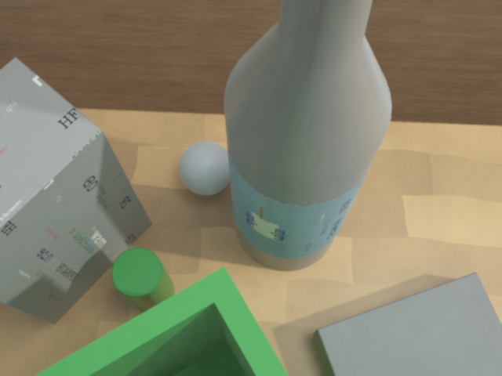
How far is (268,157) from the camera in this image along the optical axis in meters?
0.258

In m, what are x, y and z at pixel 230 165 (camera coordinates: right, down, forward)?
(-0.010, -0.012, 0.314)

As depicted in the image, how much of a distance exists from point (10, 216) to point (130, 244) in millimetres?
161

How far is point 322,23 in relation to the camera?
0.194m

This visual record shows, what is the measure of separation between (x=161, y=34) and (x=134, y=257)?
428mm

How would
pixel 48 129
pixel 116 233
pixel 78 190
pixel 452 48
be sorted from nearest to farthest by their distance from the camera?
pixel 48 129, pixel 78 190, pixel 116 233, pixel 452 48

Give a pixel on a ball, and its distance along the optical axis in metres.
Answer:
(205, 168), 0.422 metres

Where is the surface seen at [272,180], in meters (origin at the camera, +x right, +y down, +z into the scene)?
(0.010, -0.003, 0.272)

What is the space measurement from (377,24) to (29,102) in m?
0.490

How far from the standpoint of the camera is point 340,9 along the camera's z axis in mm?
188

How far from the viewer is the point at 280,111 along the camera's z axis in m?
0.238

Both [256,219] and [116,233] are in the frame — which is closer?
[256,219]

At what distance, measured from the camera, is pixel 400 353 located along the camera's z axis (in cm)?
38.8

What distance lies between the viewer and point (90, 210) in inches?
13.60

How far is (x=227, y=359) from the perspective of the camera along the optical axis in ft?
1.349

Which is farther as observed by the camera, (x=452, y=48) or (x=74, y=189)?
(x=452, y=48)

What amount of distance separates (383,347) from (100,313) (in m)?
0.195

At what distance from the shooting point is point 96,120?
0.477 meters
